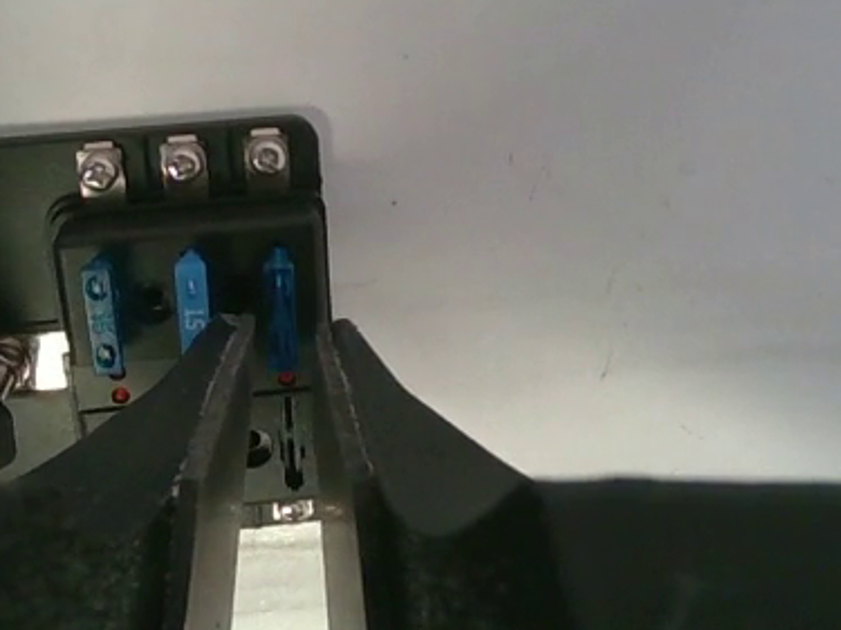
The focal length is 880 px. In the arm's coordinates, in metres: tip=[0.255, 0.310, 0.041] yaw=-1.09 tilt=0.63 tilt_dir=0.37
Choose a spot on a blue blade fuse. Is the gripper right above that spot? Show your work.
Blue blade fuse: at (279, 274)
Spot straight below the gripper: (262, 320)
Offset right in the image ≈ 0.003 m
Offset up in the image ≈ 0.008 m
Image right, in the arm's axes = (cos(yaw), sin(yaw)) = (cos(-1.09), sin(-1.09)) = (0.462, -0.887)
Image up, in the arm's axes = (-sin(yaw), cos(yaw)) = (0.887, 0.462)
Move = offset right × image right + offset up × image up = 0.003 × (0.462, -0.887) + 0.008 × (0.887, 0.462) = (0.008, 0.001) m
Target = tip + move = (0.255, 0.310) + (0.008, 0.001) = (0.263, 0.311) m
Length of the move = √(0.008² + 0.001²) = 0.008 m
Lined up (within 0.02 m)? 0.008 < 0.02, so yes
